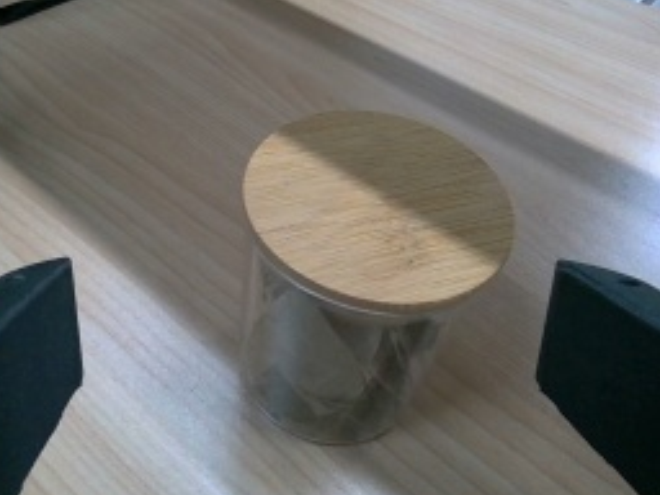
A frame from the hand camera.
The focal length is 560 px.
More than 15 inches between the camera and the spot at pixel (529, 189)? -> No.
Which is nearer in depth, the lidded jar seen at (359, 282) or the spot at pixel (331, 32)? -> lidded jar seen at (359, 282)
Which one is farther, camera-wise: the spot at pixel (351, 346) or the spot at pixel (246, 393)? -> spot at pixel (246, 393)
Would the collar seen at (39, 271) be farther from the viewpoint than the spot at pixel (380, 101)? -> Not visible.
